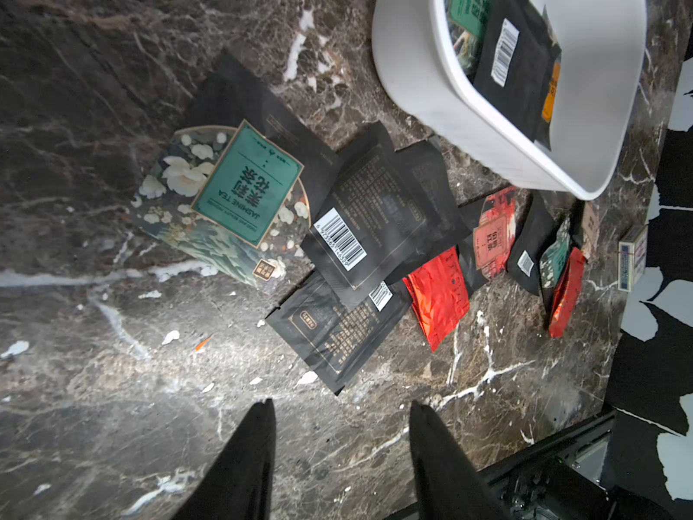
Operator: The spot at pixel column 347, row 361 nearer to the lens than the teal-label sachet at column 248, row 180?
[a] Yes
[b] No
Robot: b
Operator: The salmon-label sachet at column 492, row 239 nearer to the lens than the red foil sachet at column 438, row 295?
[a] No
[b] Yes
Robot: a
Operator: The spot at pixel column 137, row 398 nearer to the lens than the spot at pixel column 620, row 499?
[a] Yes
[b] No
Robot: a
